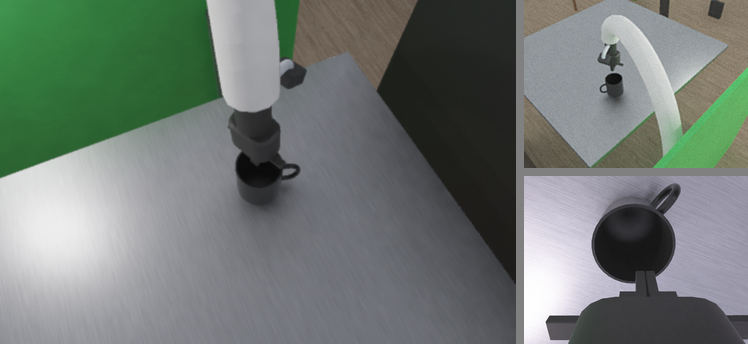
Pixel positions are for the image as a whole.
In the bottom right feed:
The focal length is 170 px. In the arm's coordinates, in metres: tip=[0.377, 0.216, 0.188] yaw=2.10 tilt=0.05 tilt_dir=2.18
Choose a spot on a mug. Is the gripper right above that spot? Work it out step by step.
Mug: at (635, 236)
Spot straight below the gripper: (635, 235)
Gap right in the image ≈ 0.002 m
Gap up in the image ≈ -0.001 m
Image right, in the arm's axes = (cos(yaw), sin(yaw)) = (cos(2.10), sin(2.10)) = (-0.505, 0.863)
Image up, in the arm's axes = (-sin(yaw), cos(yaw)) = (-0.863, -0.505)
Move = gap right × image right + gap up × image up = 0.002 × (-0.505, 0.863) + (-0.001) × (-0.863, -0.505) = (0.000, 0.002) m
Goal = tip + move = (0.377, 0.216) + (0.000, 0.002) = (0.377, 0.218) m
Distance to move = √(0.000² + 0.002²) = 0.002 m
Lined up (within 0.02 m)? 0.002 < 0.02, so yes
